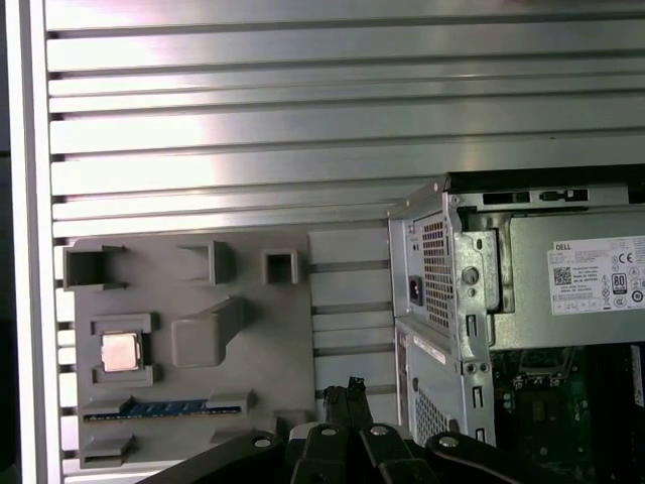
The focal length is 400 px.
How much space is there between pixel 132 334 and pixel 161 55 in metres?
0.266

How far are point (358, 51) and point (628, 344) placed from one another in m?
0.375

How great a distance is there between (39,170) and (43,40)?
0.420 feet

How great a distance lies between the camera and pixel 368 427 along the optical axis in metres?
0.120

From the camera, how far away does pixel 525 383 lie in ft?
1.204

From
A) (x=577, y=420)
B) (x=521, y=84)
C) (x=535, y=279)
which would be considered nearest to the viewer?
(x=535, y=279)

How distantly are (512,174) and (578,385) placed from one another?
0.874 ft

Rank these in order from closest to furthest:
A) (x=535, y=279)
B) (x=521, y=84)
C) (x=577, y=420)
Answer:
(x=535, y=279)
(x=577, y=420)
(x=521, y=84)

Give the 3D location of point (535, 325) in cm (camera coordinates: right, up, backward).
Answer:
(12.4, -4.5, -22.9)

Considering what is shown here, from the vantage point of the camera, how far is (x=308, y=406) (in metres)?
0.374

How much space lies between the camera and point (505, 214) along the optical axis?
22.2 cm

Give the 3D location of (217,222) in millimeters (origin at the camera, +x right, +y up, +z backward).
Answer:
(-99, 24, -383)

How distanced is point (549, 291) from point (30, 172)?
0.449 m

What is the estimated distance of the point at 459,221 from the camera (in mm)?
217

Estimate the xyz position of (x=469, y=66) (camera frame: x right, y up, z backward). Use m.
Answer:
(0.148, 0.181, -0.395)

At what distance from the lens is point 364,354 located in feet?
1.260

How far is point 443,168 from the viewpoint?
392 mm

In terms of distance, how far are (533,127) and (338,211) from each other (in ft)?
0.701

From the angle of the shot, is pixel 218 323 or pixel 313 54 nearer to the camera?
pixel 218 323

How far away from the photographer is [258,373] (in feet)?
1.224

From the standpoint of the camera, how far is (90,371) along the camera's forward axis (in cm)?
35.6

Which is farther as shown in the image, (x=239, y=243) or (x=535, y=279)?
(x=239, y=243)
